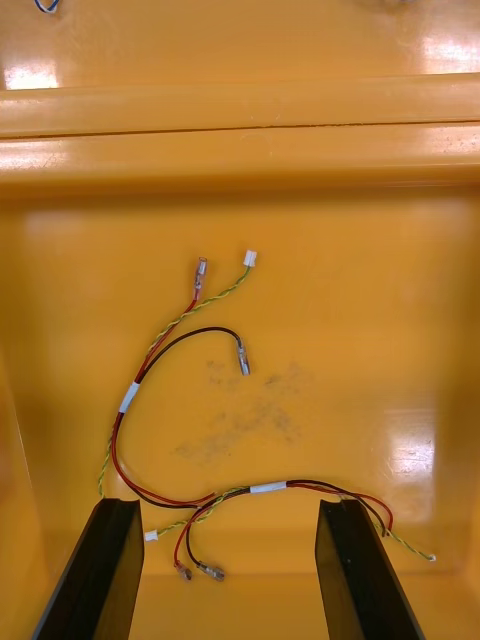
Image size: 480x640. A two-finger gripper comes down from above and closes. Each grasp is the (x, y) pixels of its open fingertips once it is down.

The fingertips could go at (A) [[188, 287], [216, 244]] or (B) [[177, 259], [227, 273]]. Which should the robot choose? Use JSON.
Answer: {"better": "B", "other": "slips"}

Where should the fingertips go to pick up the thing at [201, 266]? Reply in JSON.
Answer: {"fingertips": [[175, 272], [223, 283]]}

